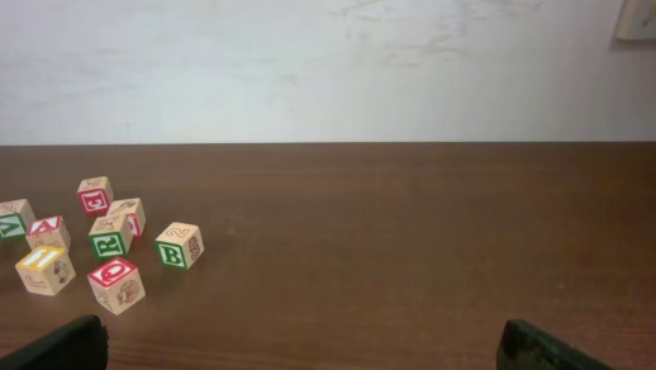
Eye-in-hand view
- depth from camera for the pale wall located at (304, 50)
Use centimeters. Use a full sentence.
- From where the picture was taken, the pale wall located at (304, 50) is about 56.7 centimeters away.
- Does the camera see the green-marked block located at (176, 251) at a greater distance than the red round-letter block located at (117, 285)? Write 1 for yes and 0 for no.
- 1
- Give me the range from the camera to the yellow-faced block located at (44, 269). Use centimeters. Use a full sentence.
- Measured from the camera, the yellow-faced block located at (44, 269) is 33.2 centimeters away.
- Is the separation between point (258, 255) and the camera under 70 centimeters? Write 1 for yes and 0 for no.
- 1
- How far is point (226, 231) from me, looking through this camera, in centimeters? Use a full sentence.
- Point (226, 231) lies at roughly 42.8 centimeters from the camera.
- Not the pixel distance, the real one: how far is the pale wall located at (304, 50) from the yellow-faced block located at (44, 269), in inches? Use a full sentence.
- Between the pale wall located at (304, 50) and the yellow-faced block located at (44, 269), the distance is 16.0 inches.
